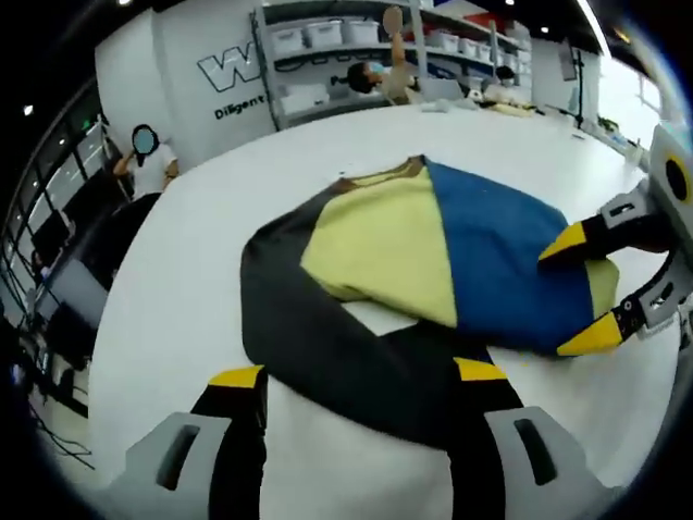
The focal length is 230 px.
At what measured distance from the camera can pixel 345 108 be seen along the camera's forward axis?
211.9cm

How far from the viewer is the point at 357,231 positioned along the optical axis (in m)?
0.235

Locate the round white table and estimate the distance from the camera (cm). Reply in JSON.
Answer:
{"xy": [195, 282], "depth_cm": 22.8}

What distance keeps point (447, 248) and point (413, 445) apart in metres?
0.159

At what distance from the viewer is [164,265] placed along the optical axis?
0.266 m

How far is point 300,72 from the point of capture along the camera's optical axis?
1.812 metres

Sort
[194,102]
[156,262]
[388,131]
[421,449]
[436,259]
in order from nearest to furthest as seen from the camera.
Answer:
[421,449] → [436,259] → [156,262] → [388,131] → [194,102]

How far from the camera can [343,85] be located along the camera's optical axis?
208.4cm

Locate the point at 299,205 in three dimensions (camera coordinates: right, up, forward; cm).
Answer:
(-6.3, 7.3, 30.0)

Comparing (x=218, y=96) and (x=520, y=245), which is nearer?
(x=520, y=245)

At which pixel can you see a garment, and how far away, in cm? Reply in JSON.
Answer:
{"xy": [380, 249], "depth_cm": 21.0}

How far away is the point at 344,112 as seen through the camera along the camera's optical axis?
215.1 centimetres

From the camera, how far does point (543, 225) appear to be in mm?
156

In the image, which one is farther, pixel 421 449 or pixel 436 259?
pixel 436 259

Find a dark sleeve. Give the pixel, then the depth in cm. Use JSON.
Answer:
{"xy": [325, 336], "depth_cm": 15.0}

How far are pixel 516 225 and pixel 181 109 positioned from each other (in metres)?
2.652

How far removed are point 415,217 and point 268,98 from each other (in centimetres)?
245.8

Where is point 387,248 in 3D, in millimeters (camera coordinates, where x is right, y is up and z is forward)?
(38, 10, 210)

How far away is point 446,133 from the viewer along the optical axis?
48.4 centimetres

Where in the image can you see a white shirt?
(146, 162)

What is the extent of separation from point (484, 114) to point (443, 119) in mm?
301
